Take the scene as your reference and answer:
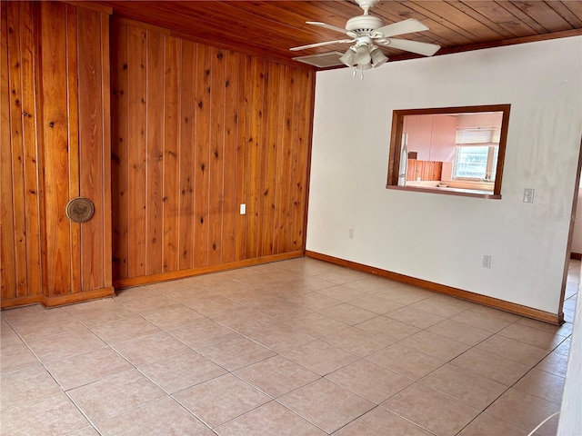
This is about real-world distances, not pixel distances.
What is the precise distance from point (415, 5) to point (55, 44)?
2624 mm

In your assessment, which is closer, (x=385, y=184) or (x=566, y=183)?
(x=566, y=183)

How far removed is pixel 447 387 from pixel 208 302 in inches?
80.2

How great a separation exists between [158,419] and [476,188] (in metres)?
6.80

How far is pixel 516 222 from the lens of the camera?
373 cm

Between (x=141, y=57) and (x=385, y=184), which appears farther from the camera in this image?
(x=385, y=184)

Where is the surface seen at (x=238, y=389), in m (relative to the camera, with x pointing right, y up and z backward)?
(-0.28, -0.93, -2.31)

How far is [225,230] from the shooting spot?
466cm

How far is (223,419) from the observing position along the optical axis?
80.4 inches

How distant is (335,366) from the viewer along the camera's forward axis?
2.62m

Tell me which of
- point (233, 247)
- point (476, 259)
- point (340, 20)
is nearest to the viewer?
point (340, 20)

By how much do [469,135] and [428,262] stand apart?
424cm

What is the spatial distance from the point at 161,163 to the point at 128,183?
375 mm

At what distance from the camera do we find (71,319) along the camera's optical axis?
3.15 m

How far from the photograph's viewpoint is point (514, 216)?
374 cm

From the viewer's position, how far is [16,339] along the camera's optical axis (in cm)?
277

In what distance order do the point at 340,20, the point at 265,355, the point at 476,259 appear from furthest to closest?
the point at 476,259 > the point at 340,20 > the point at 265,355

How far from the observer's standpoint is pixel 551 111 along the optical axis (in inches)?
137

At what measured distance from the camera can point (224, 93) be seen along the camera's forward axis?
441 cm

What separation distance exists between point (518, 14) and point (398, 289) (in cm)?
258

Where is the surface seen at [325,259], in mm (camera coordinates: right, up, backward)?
(426, -517, -5316)

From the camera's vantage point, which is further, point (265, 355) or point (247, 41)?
point (247, 41)

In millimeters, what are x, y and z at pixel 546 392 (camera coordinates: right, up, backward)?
(1470, -1005, -2445)
